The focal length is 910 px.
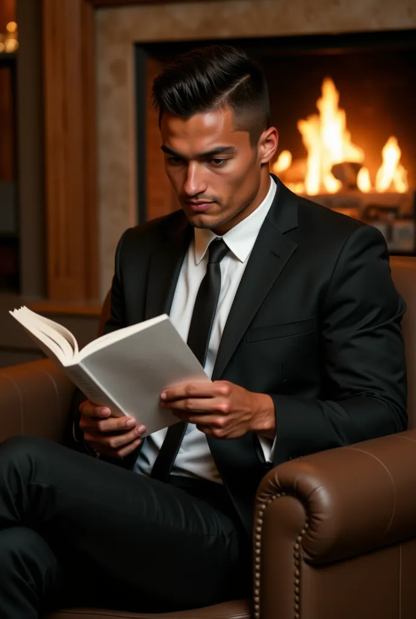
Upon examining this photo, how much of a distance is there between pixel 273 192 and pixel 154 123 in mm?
1842

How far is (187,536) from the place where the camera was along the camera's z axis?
140cm

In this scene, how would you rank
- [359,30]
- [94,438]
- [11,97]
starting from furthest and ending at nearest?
[11,97]
[359,30]
[94,438]

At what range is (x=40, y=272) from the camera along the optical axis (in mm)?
3498

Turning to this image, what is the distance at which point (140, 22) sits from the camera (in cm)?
330

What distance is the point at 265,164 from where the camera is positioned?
1666mm

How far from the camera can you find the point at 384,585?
1.34 metres

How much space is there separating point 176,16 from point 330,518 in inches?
96.3

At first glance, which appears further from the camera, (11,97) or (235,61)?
(11,97)

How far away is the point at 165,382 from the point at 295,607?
364mm

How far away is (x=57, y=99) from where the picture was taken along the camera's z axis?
10.9 ft

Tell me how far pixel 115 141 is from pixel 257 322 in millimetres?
1977

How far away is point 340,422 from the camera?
4.73ft

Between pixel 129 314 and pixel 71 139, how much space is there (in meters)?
1.74

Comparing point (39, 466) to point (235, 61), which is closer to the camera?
point (39, 466)

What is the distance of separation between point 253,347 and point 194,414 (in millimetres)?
243

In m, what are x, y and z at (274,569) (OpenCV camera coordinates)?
(0.09, 0.36, 1.27)

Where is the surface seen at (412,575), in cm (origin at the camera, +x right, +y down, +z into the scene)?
(31, 40, 138)

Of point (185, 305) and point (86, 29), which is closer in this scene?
point (185, 305)

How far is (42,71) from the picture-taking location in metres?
3.37

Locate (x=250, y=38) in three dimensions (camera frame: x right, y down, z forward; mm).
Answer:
(150, -965, 3242)

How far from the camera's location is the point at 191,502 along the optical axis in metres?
1.46

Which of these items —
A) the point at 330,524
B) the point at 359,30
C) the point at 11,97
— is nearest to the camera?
the point at 330,524
